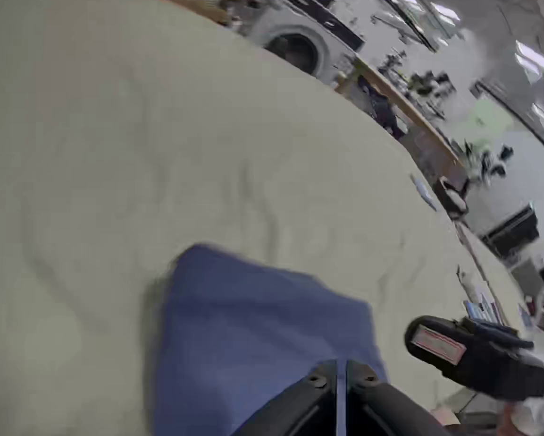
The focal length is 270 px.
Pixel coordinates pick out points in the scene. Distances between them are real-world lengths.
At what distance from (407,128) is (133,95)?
4987 millimetres

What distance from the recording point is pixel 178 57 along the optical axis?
0.462m

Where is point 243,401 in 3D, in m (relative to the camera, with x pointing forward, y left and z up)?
(0.176, 0.029, -0.138)

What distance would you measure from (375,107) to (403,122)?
0.559m

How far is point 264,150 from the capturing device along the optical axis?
41.9 centimetres

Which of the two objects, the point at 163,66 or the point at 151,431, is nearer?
the point at 151,431

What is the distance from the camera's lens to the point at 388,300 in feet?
1.186

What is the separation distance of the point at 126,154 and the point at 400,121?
484.7cm

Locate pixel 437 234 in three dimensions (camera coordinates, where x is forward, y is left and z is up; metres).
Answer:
(0.730, -0.516, -0.044)

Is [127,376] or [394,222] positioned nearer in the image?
[127,376]

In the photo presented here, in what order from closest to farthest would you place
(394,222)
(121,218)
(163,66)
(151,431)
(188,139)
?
(151,431)
(121,218)
(188,139)
(163,66)
(394,222)

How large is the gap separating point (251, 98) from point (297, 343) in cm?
46.4

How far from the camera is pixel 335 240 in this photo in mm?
375

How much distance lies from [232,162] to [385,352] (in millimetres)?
315

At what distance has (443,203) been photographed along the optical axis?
3.619 metres

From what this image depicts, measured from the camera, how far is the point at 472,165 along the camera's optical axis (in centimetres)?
337.9

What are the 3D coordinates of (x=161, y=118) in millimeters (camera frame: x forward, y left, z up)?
(326, 149, 128)

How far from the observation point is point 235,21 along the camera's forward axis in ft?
4.793

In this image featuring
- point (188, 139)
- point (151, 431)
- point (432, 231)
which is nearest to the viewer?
point (151, 431)

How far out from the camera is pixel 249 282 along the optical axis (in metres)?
0.241

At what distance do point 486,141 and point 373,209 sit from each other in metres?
5.099

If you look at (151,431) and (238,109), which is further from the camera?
(238,109)

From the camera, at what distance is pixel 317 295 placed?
0.905 feet
